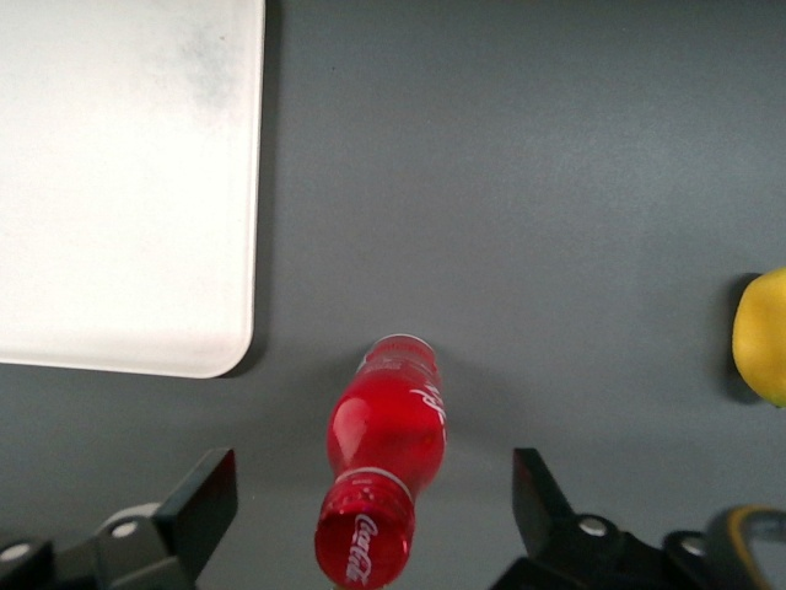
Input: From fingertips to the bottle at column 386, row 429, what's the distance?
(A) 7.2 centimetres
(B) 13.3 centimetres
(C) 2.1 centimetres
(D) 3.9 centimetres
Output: C
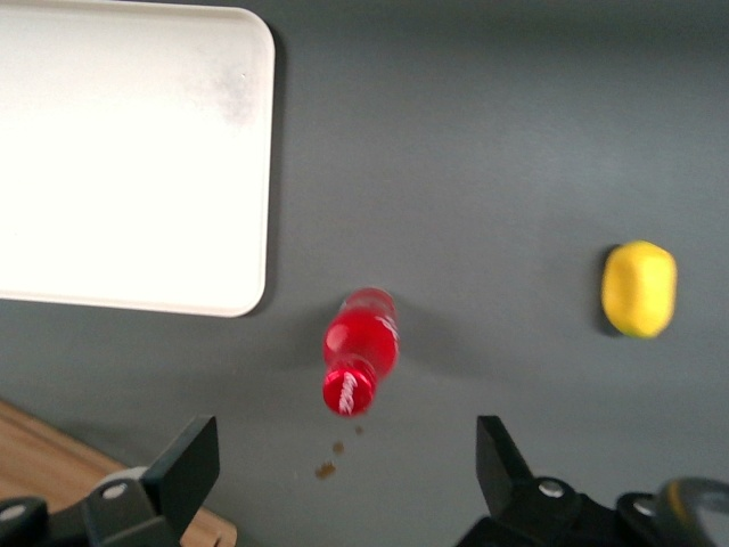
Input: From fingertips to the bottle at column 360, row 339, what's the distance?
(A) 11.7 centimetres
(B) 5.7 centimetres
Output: A
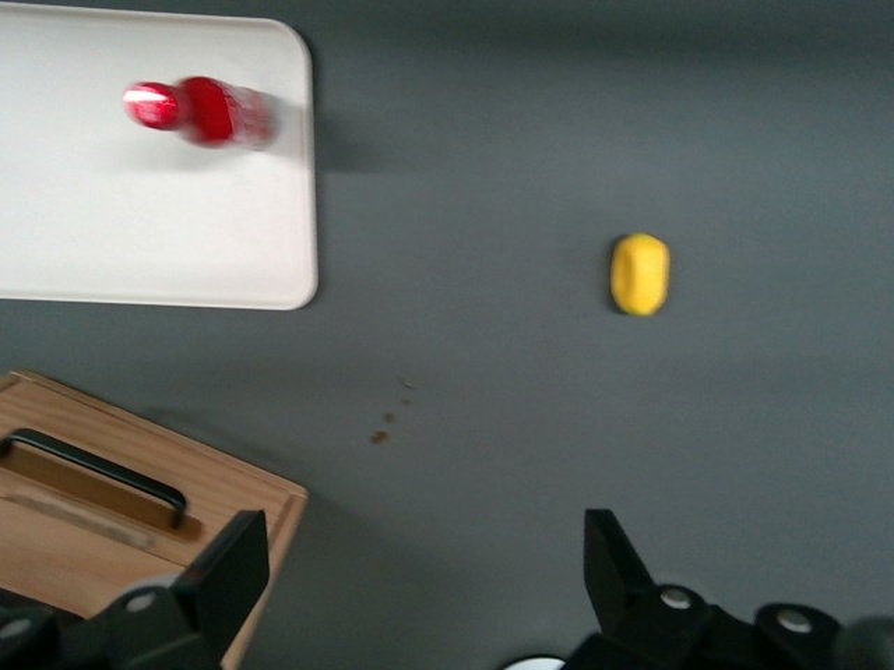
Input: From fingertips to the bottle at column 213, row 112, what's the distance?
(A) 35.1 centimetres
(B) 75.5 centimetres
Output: A
